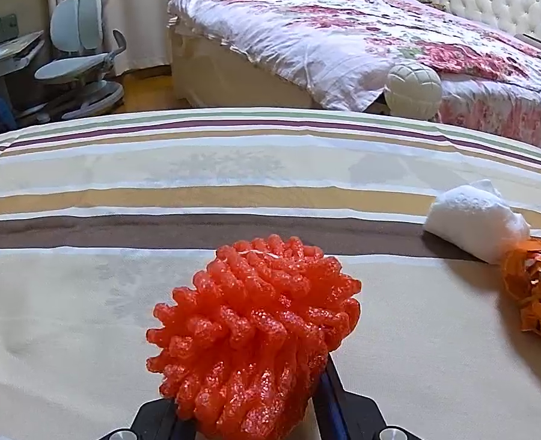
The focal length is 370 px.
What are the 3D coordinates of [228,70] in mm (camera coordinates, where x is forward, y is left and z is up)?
(1160, 135, 505)

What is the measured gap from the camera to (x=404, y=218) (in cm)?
21.1

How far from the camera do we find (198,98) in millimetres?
1758

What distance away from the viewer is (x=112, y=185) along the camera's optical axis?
0.778ft

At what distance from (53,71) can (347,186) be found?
2.140 meters

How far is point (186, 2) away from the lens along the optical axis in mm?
1489

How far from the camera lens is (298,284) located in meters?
0.090

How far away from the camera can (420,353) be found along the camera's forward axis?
14.0cm

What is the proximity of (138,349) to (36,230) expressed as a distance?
122mm

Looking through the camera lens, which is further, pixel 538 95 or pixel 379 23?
pixel 379 23

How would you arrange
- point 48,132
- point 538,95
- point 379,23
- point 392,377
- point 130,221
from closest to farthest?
point 392,377
point 130,221
point 48,132
point 538,95
point 379,23

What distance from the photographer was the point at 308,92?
2.063 feet

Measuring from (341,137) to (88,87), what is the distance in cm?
235.8

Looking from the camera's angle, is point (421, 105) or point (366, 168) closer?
point (366, 168)

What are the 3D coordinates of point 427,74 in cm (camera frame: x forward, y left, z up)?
(49.4, -23.5, 22.6)

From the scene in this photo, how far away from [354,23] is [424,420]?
0.896 meters

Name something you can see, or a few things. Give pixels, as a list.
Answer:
- foam net (255, 340)

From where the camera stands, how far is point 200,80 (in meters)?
1.647
